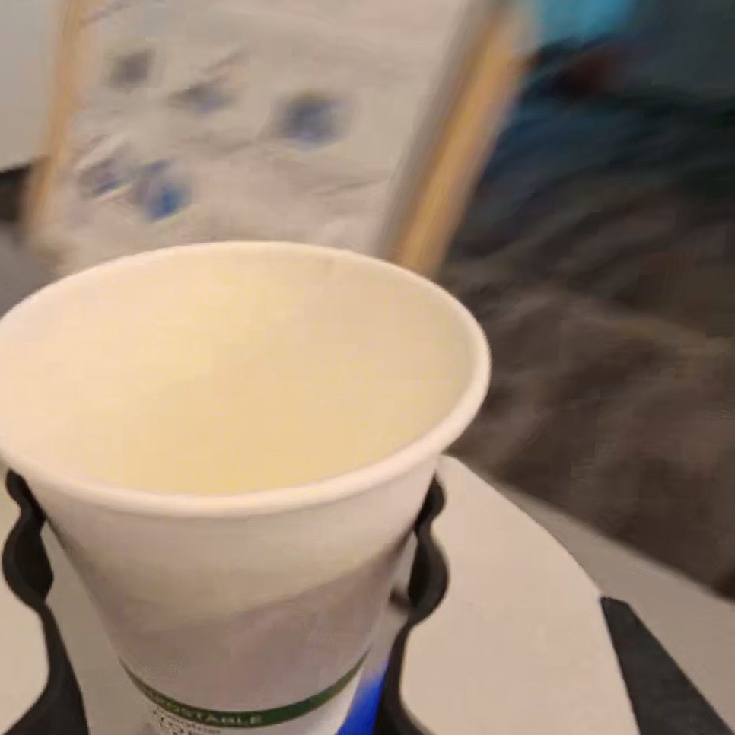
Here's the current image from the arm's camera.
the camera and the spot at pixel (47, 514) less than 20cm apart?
Yes.

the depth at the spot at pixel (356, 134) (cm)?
Maybe 38.8cm.

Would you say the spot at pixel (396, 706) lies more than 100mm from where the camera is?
No.

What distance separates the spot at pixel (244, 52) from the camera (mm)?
Somewhere near 416mm.

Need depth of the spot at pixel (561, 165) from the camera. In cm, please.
Estimated at 471.9cm.

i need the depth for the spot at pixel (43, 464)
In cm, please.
The spot at pixel (43, 464) sits about 8.0cm away.

